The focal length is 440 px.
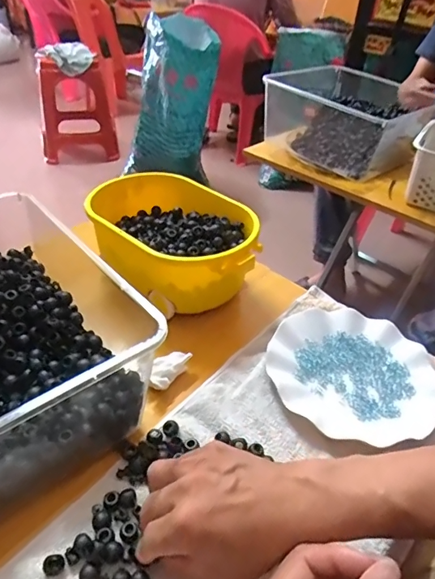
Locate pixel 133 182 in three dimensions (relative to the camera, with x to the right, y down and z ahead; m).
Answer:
(-0.126, -0.161, 0.660)

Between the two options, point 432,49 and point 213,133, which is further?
point 213,133

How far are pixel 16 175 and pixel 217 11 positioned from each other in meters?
1.158

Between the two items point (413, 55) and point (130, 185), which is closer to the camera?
point (130, 185)

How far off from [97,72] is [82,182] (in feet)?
1.668

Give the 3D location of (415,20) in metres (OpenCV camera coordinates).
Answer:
(0.681, -0.928, 1.516)

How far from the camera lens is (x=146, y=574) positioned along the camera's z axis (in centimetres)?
32.9

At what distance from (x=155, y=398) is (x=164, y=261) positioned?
0.151 meters

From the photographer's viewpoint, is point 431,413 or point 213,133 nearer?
point 431,413

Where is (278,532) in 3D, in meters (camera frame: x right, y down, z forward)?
(0.040, 0.159, 0.287)

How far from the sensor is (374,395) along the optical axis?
477mm

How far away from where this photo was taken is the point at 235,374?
491 millimetres

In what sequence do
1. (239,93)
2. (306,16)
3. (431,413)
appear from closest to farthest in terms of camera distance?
(431,413) < (239,93) < (306,16)

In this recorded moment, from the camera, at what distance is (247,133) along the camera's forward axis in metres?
2.127

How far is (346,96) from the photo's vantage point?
42.70 inches

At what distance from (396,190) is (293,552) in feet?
2.604

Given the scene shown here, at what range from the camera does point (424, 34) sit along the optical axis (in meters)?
1.519

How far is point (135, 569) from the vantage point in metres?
0.334

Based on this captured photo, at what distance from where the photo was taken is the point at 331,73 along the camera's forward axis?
1.053 m

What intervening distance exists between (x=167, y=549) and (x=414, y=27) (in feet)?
5.888

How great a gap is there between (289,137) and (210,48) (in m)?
0.629

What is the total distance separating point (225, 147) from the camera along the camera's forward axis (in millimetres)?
2516

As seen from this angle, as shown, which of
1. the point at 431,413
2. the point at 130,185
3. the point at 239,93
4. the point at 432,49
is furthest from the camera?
the point at 239,93
